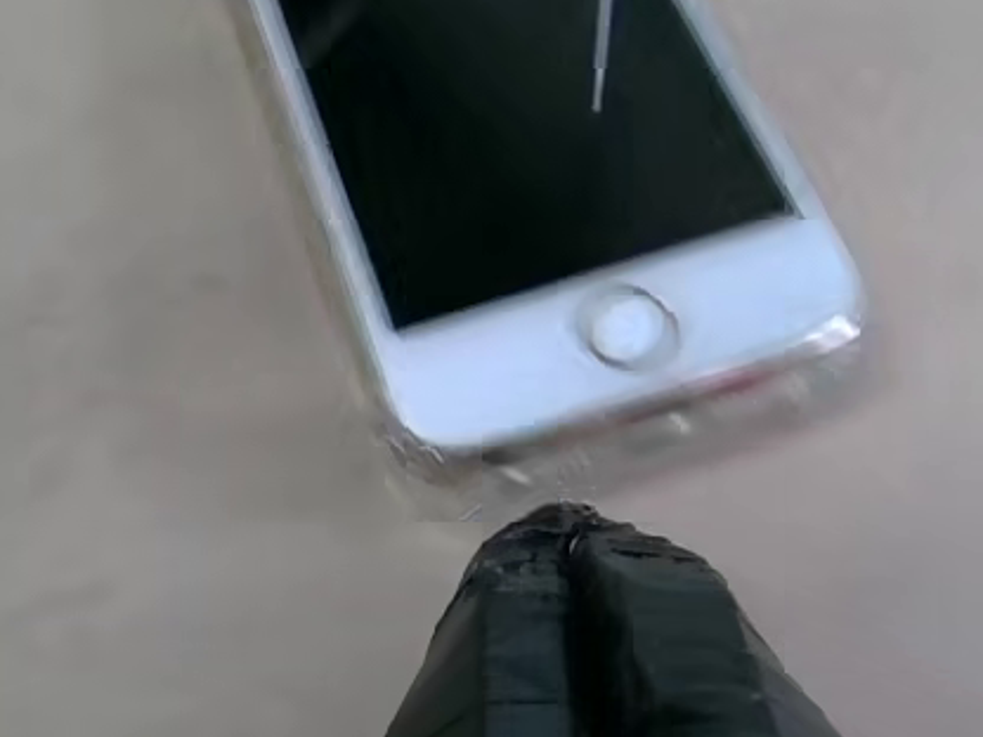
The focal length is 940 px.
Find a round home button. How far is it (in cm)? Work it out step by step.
Pixel: (627, 324)
Endpoints: (580, 327), (676, 327)
Size in pixels = 676 - 580 = 96 px
Actual size ≈ 1.1 cm
Distance = focal length · actual size / size in pixels = 940 · 1.1 / 96 = 10.8 cm
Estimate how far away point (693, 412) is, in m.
0.11
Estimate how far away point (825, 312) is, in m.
0.11
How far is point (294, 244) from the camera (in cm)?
12.0
